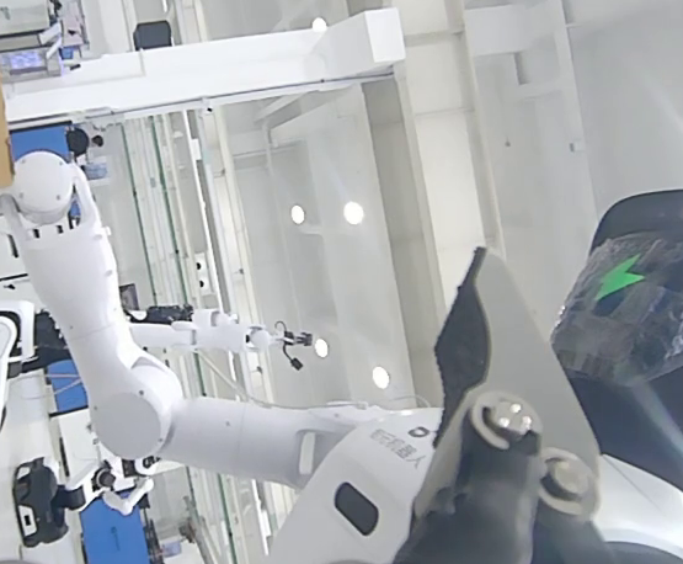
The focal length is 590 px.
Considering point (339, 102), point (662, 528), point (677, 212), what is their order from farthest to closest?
point (339, 102) → point (677, 212) → point (662, 528)

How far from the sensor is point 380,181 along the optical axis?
5878 millimetres

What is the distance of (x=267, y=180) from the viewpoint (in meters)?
7.035

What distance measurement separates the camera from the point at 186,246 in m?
6.898

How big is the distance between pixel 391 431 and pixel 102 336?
0.365 meters

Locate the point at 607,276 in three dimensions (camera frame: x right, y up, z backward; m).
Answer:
(0.243, 0.007, -0.625)

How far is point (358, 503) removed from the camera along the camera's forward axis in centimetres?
51.3

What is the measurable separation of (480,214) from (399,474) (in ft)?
17.389

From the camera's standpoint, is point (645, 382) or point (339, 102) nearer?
point (645, 382)

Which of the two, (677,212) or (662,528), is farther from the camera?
(677,212)

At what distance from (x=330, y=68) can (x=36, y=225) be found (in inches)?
212.87

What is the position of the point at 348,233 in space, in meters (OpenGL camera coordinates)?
(0.076, 0.512, -6.353)

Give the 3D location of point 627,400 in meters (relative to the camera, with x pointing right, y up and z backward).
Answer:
(0.232, -0.097, -0.567)

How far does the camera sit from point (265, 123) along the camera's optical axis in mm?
6938

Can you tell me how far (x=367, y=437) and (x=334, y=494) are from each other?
58 millimetres

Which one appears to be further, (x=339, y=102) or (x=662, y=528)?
(x=339, y=102)

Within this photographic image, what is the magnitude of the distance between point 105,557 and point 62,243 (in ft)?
20.420

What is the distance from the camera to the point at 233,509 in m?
6.509

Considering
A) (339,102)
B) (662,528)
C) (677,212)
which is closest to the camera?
(662,528)

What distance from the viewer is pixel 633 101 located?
173.28 inches

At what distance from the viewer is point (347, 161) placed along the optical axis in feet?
20.187

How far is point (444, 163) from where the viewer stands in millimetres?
5443

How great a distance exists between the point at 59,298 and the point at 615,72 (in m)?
4.584
